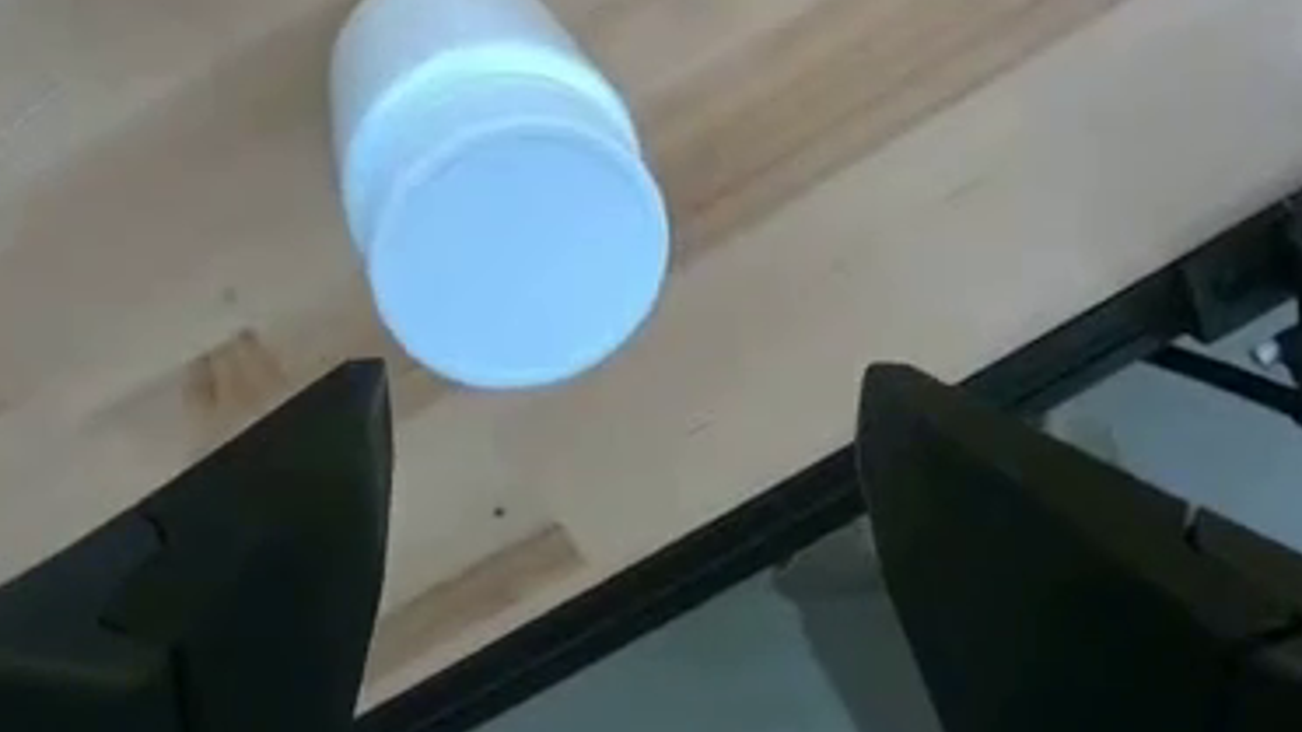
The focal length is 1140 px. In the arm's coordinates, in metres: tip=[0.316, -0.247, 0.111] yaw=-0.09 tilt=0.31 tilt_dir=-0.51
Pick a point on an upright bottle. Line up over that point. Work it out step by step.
Upright bottle: pixel (491, 201)
Where the gripper would land: (543, 265)
Offset right in the image ≈ -0.006 m
Offset up in the image ≈ 0.010 m
Image right, in the arm's axes = (cos(yaw), sin(yaw)) = (cos(-0.09), sin(-0.09)) = (0.996, -0.090)
Image up, in the arm's axes = (-sin(yaw), cos(yaw)) = (0.090, 0.996)
Move = offset right × image right + offset up × image up = -0.006 × (0.996, -0.090) + 0.010 × (0.090, 0.996) = (-0.005, 0.011) m
New position = tip + move = (0.316, -0.247) + (-0.005, 0.011) = (0.311, -0.236) m
Length of the move = √((-0.005)² + 0.011²) = 0.012 m
Lined up already (within 0.02 m)? 0.012 < 0.02, so yes
